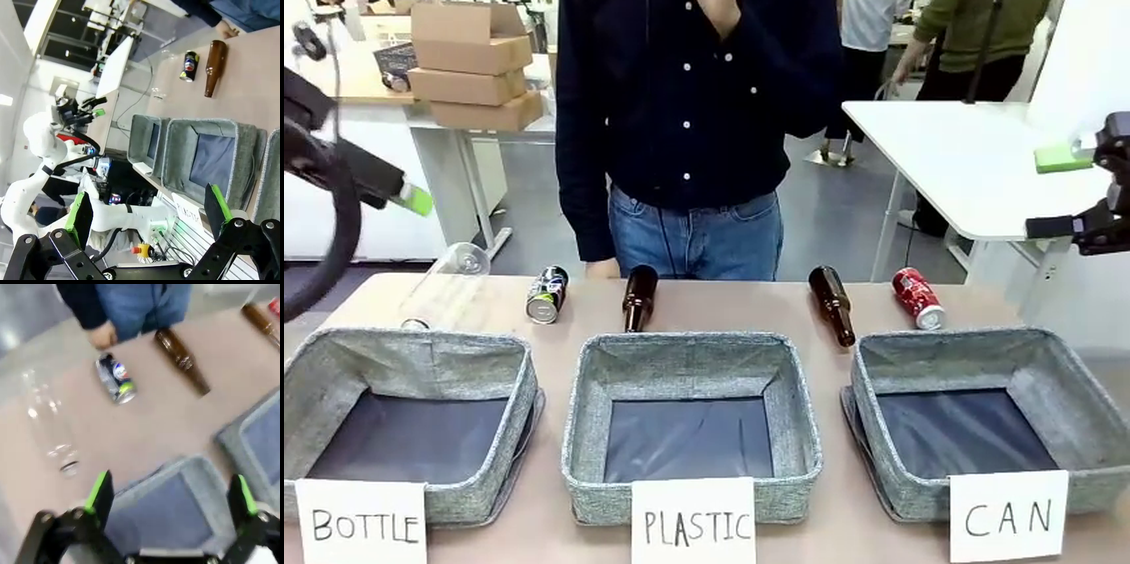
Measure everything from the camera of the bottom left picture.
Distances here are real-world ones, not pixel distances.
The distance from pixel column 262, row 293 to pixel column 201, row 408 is 89 in.
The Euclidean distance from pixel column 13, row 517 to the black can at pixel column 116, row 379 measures 16 in.
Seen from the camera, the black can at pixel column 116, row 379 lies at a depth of 17 in.
